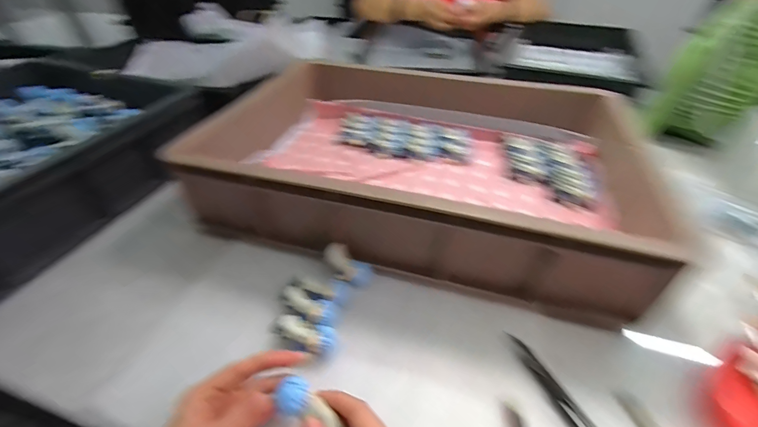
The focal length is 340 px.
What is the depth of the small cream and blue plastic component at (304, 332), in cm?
35.1
